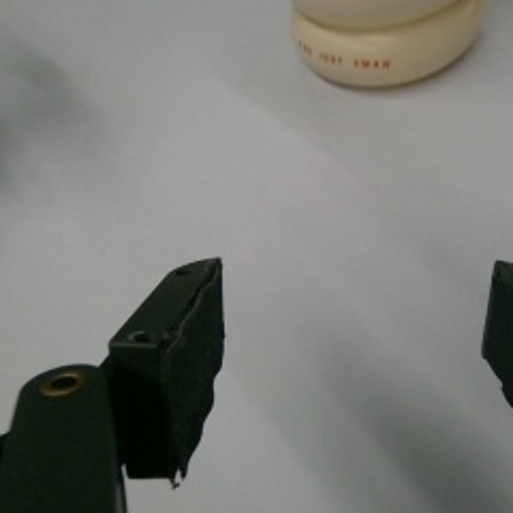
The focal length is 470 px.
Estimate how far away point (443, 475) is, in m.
0.140
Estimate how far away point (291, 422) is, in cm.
15.9
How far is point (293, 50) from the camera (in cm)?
27.5
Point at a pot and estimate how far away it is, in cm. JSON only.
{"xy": [387, 50], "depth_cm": 21.6}
